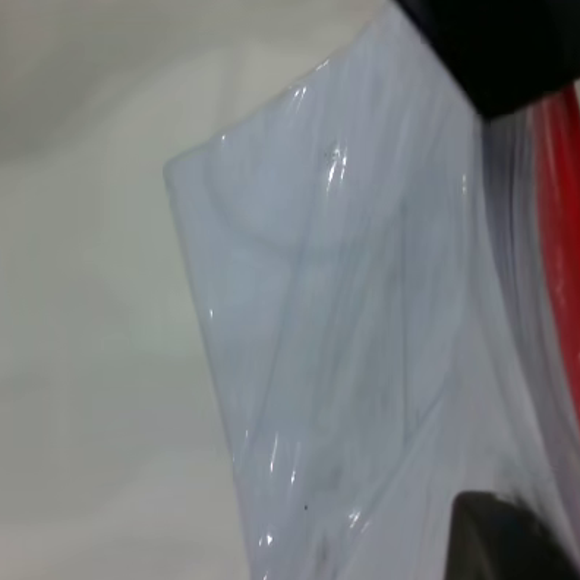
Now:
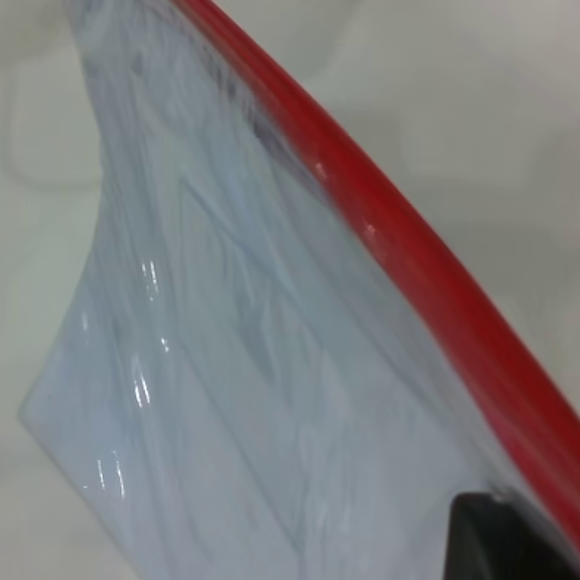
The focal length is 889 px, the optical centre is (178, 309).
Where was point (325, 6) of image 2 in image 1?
out of view
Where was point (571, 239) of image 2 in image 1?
out of view
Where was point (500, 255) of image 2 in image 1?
out of view
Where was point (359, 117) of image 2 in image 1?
out of view
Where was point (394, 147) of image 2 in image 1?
out of view
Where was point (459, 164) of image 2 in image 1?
out of view
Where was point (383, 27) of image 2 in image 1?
out of view
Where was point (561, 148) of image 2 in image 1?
out of view
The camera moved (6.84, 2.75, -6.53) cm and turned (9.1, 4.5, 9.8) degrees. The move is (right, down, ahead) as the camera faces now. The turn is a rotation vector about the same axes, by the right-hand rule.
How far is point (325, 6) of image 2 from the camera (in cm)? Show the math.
In image 1: out of view, so can't triangulate
Depth by eye ≈ 44.7 cm
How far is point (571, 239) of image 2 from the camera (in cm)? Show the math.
In image 1: out of view, so can't triangulate
Depth by eye ≈ 33.6 cm
